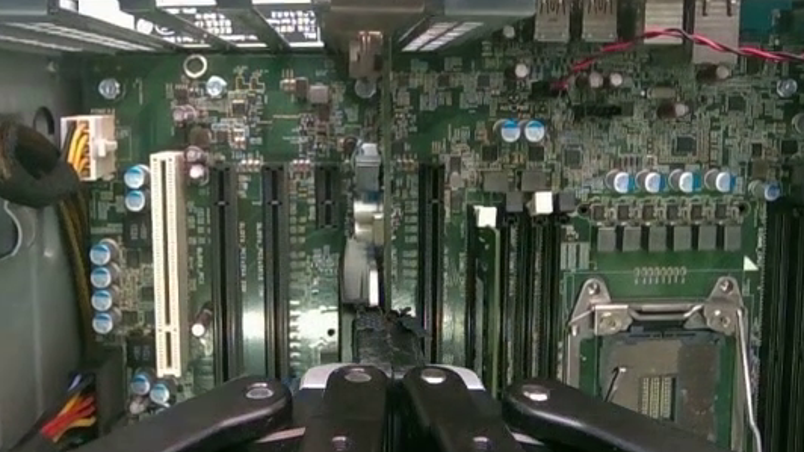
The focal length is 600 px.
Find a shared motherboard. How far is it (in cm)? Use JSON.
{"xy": [556, 203], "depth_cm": 22.3}
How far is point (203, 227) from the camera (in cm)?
23.6
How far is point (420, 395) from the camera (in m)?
0.103
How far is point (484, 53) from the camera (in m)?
0.235
